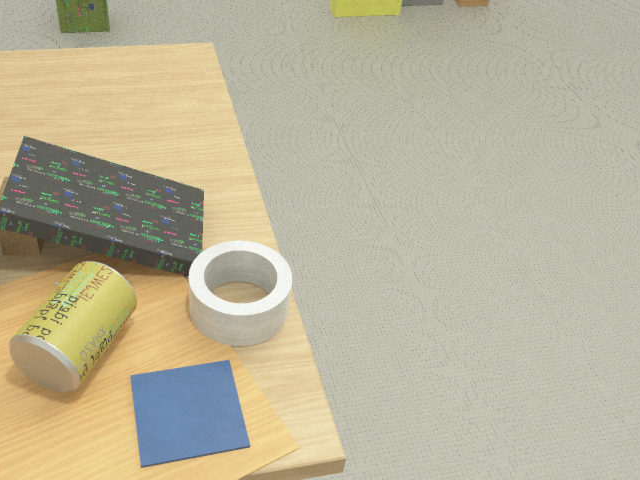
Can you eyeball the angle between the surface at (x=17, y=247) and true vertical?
0 deg
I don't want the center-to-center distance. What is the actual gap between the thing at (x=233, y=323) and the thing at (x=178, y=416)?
2.0cm
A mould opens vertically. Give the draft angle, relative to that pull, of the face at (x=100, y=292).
62 deg
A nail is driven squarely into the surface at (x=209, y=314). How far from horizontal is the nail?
0 deg
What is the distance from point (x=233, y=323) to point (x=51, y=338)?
17.2cm
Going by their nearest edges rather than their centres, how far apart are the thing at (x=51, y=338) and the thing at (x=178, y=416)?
3.3cm
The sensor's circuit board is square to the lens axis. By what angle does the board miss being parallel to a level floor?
48 deg
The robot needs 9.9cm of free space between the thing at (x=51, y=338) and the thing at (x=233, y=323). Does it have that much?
no
